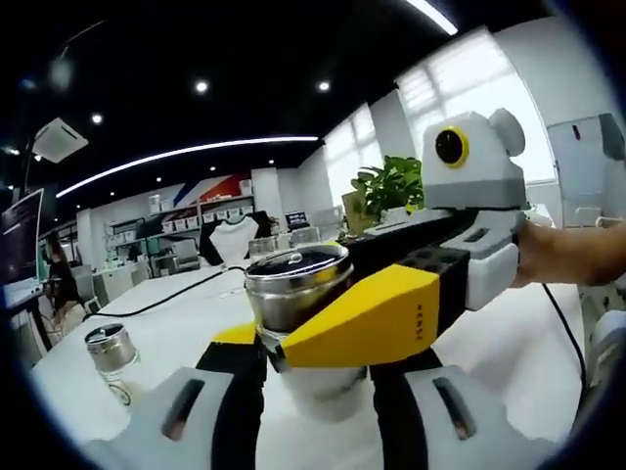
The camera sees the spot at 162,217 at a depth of 13.5 feet.
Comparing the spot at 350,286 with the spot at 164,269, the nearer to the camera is the spot at 350,286.
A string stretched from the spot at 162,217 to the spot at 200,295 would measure 17.1 feet.
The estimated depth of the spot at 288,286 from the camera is 0.2 feet.
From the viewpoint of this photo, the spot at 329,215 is 9.1 feet away.
